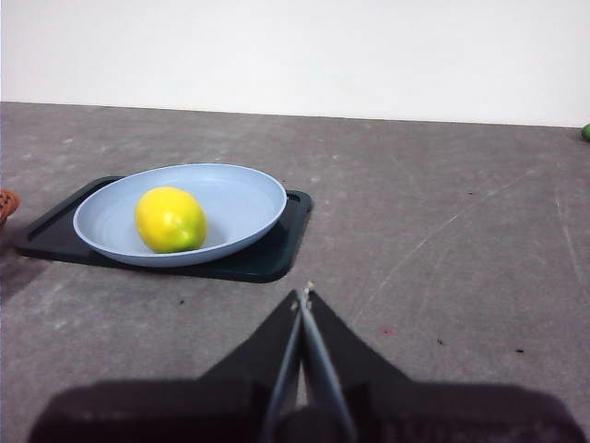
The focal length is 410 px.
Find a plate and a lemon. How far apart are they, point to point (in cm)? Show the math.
Plate: at (242, 202), depth ~ 45.1 cm
Lemon: at (171, 221), depth ~ 34.4 cm
Gap in the image plane ~ 4.8 cm
Depth gap = 45.1 - 34.4 = 10.7 cm
Straight-line distance = sqrt(gap in the image plane**2 + depth gap**2) = sqrt(4.8**2 + 10.7**2) = 11.7 cm
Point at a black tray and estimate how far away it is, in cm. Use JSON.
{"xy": [50, 239], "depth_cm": 40.3}
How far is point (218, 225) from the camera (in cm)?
41.9
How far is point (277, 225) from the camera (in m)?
0.424
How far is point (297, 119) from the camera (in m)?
0.764
